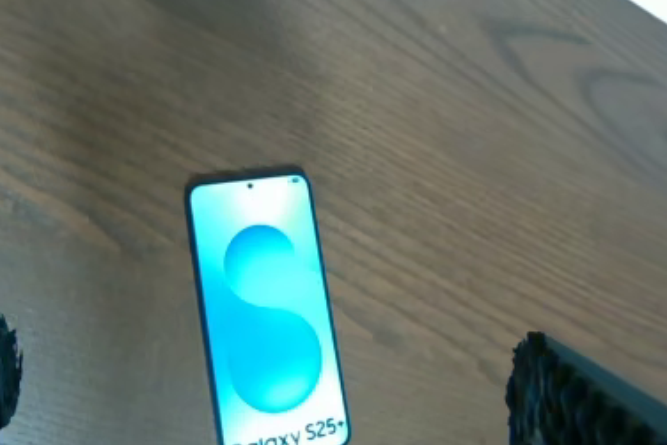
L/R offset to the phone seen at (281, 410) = Right: 0.010 meters
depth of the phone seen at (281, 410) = 0.310 meters
